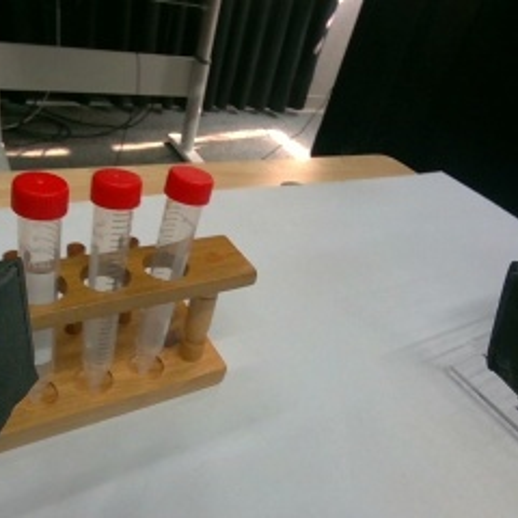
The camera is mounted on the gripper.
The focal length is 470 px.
What does the red cap near [39, 188] measure across in cm? 2.0 centimeters.
How far is the red cap near [39, 188] from me, looking through this camera in cm? 17.4 centimeters.
Camera-to-red-capped test tube near [188, 182] range in cm? 20.2 centimeters.
